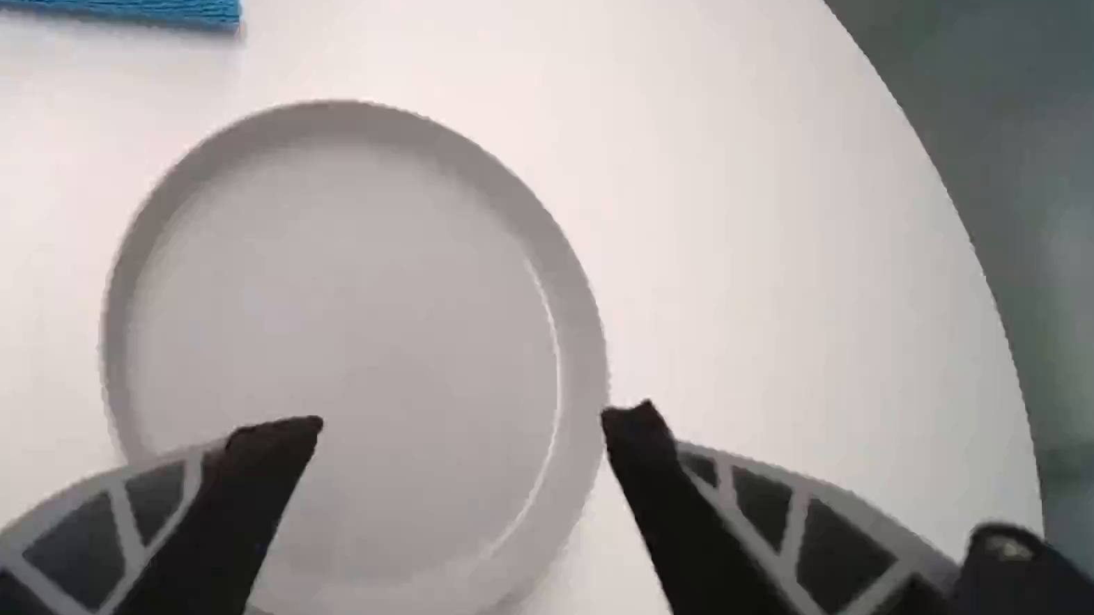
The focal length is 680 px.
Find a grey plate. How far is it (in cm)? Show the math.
Position in the image: (340, 262)
Edges: (185, 158), (540, 571)
Size in the image = sqrt((540 - 185)**2 + (571 - 158)**2) = 545 px
Physical size ~ 18.6 cm
Depth = focal length * physical size / size in the image = 680 * 18.6 / 545 = 23.2 cm
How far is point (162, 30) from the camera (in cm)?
25.1
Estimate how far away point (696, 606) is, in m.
0.090
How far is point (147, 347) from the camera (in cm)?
21.0
